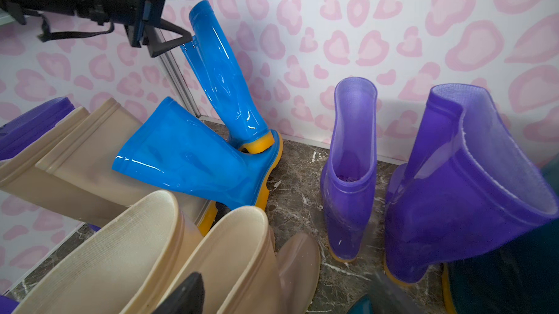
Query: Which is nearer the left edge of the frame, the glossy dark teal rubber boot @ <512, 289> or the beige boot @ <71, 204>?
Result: The beige boot
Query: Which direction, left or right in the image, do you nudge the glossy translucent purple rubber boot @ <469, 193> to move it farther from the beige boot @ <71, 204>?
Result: Right
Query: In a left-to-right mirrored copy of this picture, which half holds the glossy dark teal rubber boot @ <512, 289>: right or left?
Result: Left
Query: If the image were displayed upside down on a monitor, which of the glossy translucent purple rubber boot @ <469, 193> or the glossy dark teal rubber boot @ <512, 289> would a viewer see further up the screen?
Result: The glossy dark teal rubber boot
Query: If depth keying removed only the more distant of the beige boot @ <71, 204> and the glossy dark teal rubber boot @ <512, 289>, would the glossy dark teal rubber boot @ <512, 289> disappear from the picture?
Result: No
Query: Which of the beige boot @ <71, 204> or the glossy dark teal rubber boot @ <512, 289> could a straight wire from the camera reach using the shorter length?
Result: The glossy dark teal rubber boot
